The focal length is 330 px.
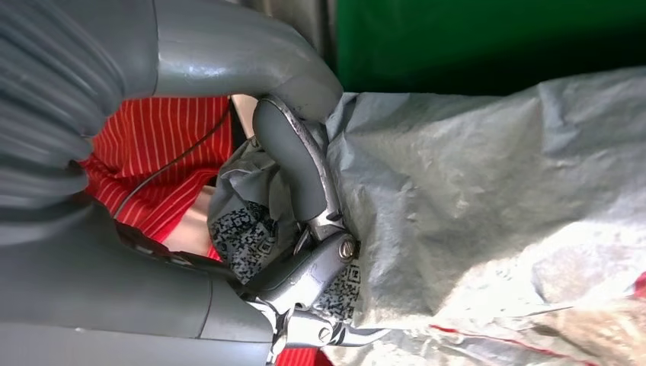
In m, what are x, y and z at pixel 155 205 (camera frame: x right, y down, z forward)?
(-0.253, 0.027, 0.493)

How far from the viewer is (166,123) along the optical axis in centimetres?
47.4

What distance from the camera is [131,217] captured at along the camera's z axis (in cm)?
48.3

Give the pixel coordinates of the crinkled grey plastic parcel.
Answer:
[487,214]

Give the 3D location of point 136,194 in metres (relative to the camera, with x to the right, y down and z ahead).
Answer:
(-0.280, 0.011, 0.492)

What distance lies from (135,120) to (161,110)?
0.04 meters

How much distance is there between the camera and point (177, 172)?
50.3cm

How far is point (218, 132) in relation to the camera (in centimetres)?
50.0

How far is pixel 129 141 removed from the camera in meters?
0.48

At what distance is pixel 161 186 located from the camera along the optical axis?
1.639 ft

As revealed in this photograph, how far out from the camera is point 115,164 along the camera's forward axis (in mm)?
503

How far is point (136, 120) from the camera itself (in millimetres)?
465
